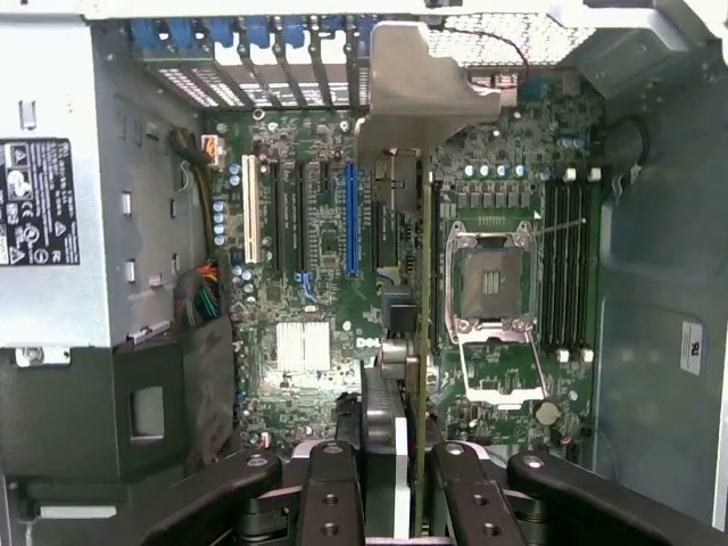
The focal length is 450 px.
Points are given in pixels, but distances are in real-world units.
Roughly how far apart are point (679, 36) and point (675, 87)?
4.9 cm

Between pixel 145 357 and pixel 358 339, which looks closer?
pixel 145 357

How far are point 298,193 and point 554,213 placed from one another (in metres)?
0.21

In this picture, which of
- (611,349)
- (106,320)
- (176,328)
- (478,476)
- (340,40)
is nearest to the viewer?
(478,476)

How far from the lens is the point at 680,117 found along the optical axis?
270mm

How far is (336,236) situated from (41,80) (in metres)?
0.21

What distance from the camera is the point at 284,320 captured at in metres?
0.38

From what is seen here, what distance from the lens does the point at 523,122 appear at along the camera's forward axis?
0.36 meters

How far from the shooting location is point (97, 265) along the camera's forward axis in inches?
9.04

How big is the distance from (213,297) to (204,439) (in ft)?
0.35

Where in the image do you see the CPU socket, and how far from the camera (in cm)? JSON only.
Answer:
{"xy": [491, 279], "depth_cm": 37.4}

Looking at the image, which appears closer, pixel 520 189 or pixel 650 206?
pixel 650 206

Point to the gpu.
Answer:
(423, 284)

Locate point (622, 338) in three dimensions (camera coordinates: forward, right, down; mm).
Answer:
(343, 200, 46)

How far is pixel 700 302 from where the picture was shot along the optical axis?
0.26 m

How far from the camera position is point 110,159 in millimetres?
236

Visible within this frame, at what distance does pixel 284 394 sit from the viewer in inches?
15.14

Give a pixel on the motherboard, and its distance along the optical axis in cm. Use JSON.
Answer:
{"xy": [307, 239], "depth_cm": 37.1}

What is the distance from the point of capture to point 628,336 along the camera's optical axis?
13.15 inches

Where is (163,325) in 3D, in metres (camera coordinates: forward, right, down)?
(0.289, -0.129, 0.031)
